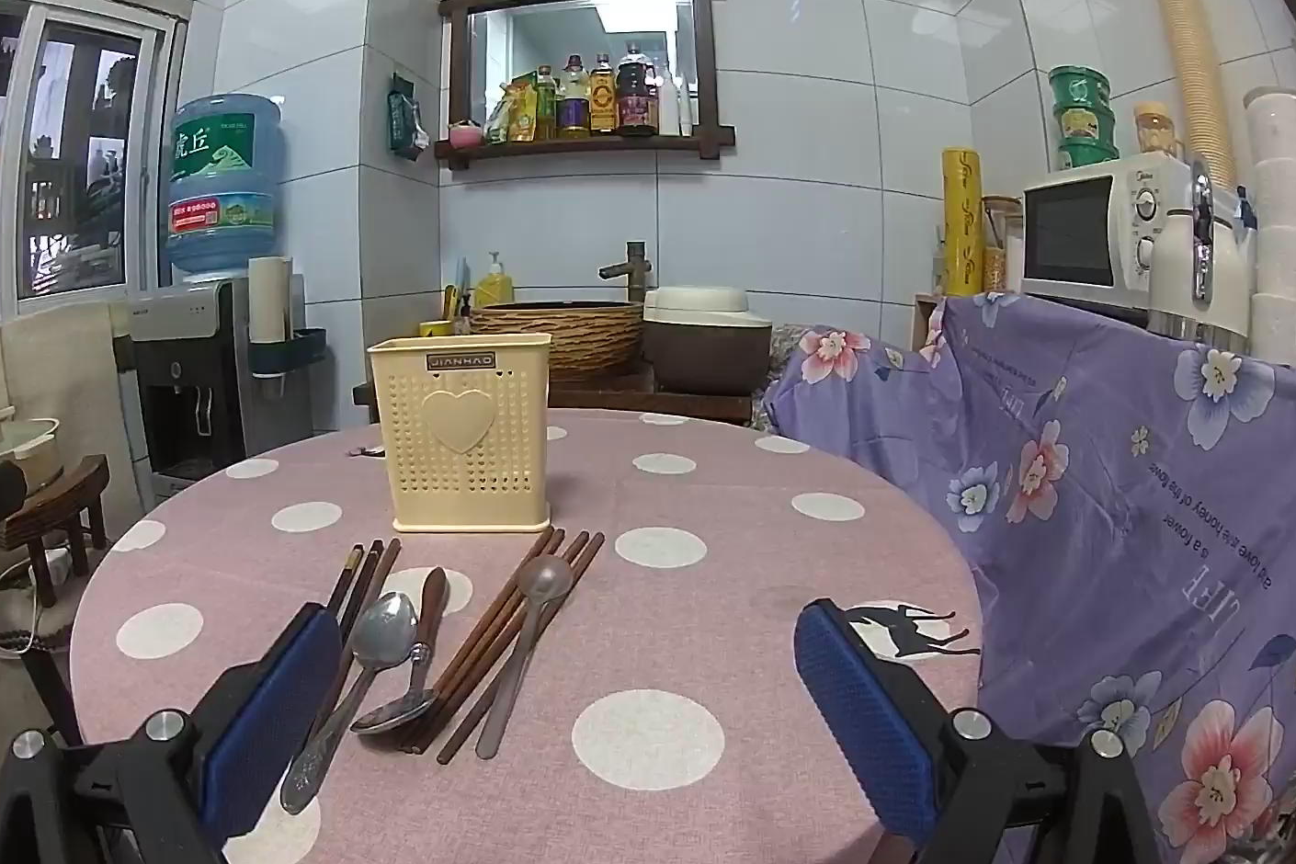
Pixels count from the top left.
[request] Please tell me the depth of the cream perforated utensil holder at (460, 404) as seen from the camera.
[A] 171.9 centimeters
[B] 21.2 centimeters
[C] 42.6 centimeters
[D] 85.6 centimeters
[reply] C
[request] Between the spoon at (383, 632) and the purple floral cloth at (1052, 429), what's closest to the camera?
[A] the spoon
[B] the purple floral cloth
[reply] A
[request] Set the gripper width for the cream perforated utensil holder at (460, 404): how wide is it?
[A] 6.4 centimeters
[B] 3.2 centimeters
[C] 13.1 centimeters
[reply] C
